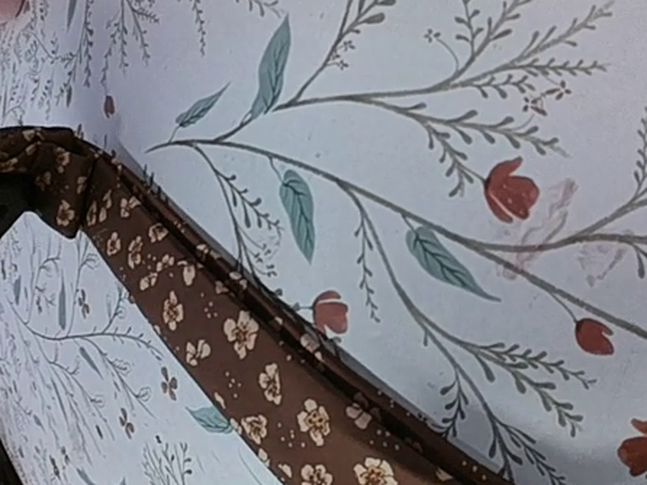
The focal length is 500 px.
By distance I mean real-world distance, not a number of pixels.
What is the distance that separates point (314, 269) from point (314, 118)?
3.7 cm

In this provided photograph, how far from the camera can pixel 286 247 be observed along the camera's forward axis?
12.8cm

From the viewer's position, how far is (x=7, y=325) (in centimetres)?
36.2

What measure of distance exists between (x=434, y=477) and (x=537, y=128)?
75 mm

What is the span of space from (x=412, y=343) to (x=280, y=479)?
60mm

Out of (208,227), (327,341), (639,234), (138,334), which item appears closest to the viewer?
(639,234)

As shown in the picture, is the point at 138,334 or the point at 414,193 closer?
the point at 414,193

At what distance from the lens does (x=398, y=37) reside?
0.336 ft

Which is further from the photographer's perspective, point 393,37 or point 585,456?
point 393,37

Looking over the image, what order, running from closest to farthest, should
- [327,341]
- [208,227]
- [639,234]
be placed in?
1. [639,234]
2. [327,341]
3. [208,227]

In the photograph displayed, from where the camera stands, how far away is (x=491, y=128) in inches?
3.55

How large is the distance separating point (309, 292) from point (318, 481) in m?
0.049

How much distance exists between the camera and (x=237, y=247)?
142 millimetres

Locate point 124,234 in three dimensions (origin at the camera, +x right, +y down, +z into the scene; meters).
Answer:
(-0.073, -0.003, 0.172)

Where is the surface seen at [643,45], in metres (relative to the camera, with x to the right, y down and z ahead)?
(0.055, -0.035, 0.069)

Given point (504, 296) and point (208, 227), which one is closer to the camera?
point (504, 296)

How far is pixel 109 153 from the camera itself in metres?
0.197

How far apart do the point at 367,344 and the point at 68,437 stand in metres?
0.258

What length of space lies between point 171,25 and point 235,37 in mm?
41

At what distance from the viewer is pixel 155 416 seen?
0.608 feet

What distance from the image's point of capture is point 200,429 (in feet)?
0.536

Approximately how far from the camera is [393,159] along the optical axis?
105mm

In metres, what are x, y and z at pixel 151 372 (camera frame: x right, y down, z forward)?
(-0.068, 0.050, 0.183)
